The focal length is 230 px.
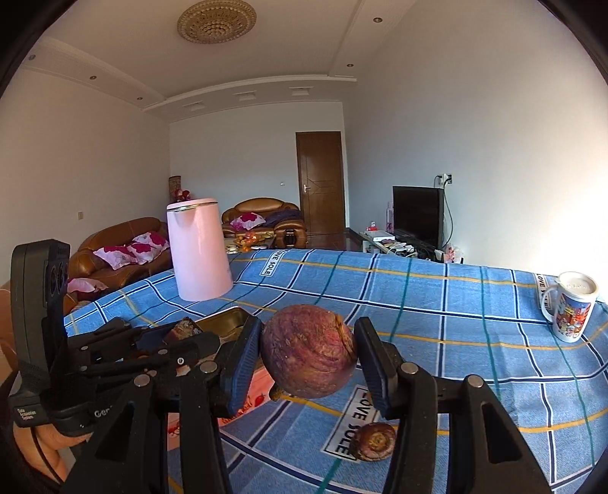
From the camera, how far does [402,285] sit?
41.8cm

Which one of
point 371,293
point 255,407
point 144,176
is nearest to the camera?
point 255,407

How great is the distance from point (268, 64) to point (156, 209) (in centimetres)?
307.6

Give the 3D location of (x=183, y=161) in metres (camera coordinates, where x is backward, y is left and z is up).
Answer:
(-3.887, 2.455, 2.009)

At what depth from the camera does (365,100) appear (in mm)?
2755

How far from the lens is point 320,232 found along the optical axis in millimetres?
4666

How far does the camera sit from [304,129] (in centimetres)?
401.3

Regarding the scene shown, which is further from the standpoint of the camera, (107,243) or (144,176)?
(144,176)

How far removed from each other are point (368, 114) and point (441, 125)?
177.7cm

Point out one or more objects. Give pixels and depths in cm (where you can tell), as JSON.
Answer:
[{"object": "large round purple fruit", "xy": [309, 355], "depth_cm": 9.2}, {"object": "printed mug", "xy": [574, 306]}, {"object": "brown fruit", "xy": [374, 436], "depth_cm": 14.8}]

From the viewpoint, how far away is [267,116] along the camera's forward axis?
3.831 meters

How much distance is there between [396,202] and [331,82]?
2601 millimetres

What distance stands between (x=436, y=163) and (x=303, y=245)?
7.509 feet

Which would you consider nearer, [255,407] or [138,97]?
[255,407]

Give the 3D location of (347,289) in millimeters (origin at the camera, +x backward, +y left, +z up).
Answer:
(-448, -79, -54)

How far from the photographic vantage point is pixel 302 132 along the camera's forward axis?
158.63 inches

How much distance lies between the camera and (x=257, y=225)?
358.9 cm

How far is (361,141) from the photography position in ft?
10.701
